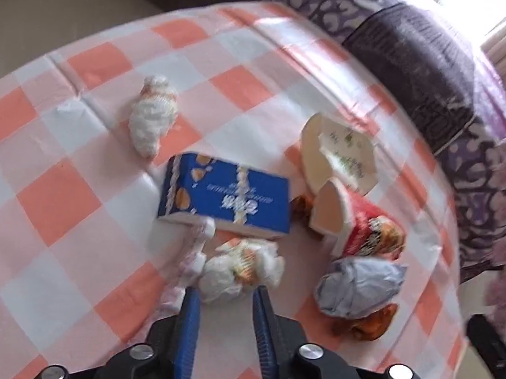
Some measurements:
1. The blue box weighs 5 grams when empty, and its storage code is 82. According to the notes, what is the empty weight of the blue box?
The blue box weighs 5 grams when empty.
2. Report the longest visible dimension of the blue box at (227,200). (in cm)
10.8
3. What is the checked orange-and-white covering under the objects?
A tablecloth.
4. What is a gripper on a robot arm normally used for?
It is used to grasp, hold and move objects.
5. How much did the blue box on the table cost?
Can't tell from the photo.
